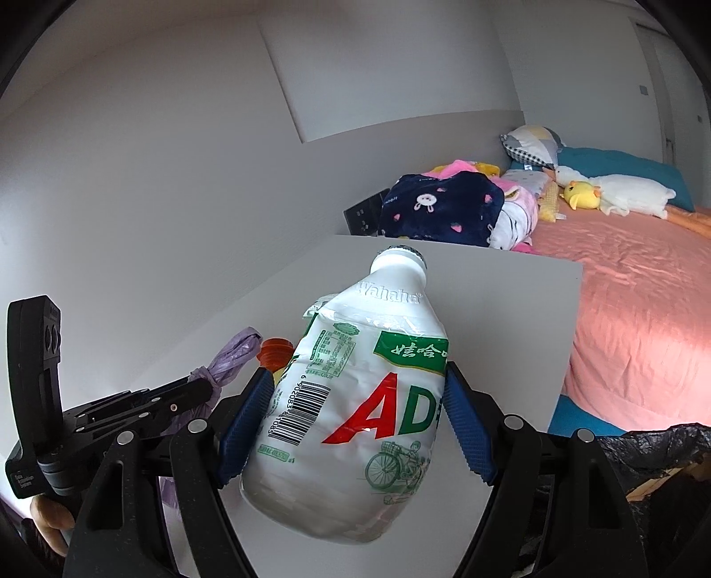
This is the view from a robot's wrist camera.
[INFO] measured depth of the white Wahaha AD bottle @ (356, 400): 91 millimeters
[INFO] pixel (150, 318) z distance from camera: 360 millimeters
[INFO] pixel (222, 217) vs pixel (405, 259) farther: Pixel (222, 217)
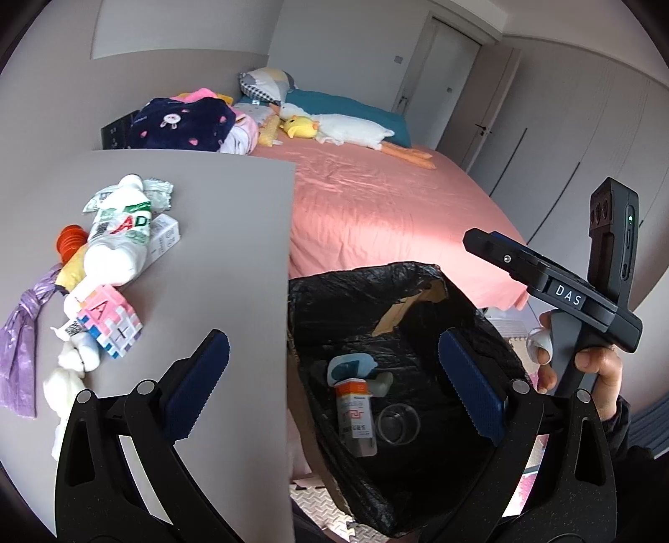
[INFO] measured depth of the orange-and-white box @ (356, 414): 396 millimeters
[INFO] the pink sheet @ (376, 209) z distance from camera: 999 millimeters
[INFO] the white bottle @ (119, 234) vs the black bag @ (402, 301) farther: The black bag
